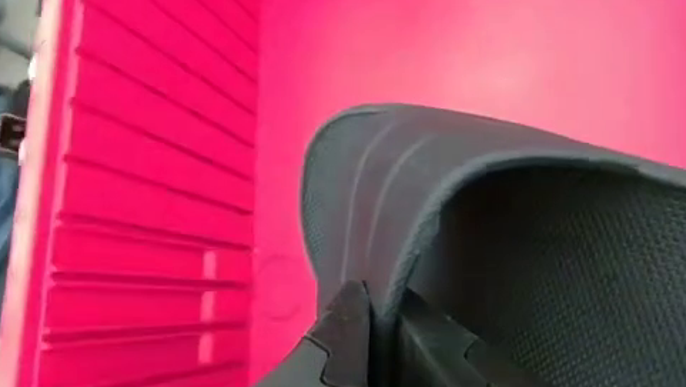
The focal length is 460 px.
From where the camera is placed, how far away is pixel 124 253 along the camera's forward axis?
0.907ft

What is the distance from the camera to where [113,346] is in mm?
262

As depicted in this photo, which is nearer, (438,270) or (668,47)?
(438,270)

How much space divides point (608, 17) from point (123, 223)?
1.100 feet

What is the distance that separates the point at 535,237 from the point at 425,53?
0.251 m

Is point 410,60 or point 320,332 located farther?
point 410,60

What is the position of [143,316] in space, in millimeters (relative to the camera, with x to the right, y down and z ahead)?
(-125, 77, 282)

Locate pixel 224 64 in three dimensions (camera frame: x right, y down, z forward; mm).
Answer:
(-95, -102, 375)

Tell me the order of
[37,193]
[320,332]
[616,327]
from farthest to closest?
[37,193] > [616,327] > [320,332]

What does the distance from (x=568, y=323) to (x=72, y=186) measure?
0.249m

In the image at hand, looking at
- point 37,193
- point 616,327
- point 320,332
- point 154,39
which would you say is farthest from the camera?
point 154,39

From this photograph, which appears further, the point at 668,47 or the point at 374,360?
the point at 668,47

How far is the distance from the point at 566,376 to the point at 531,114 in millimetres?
228

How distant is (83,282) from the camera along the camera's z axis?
0.250m

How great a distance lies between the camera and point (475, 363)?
0.065 meters

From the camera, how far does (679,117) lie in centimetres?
28.6

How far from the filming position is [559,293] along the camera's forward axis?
0.423ft

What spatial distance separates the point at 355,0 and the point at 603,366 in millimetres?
341

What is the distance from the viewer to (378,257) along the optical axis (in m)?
0.099

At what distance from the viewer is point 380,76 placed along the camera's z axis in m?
0.365

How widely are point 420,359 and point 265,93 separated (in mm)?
360

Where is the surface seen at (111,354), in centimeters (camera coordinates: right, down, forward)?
(-13.5, 9.4, 26.0)

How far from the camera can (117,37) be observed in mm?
291
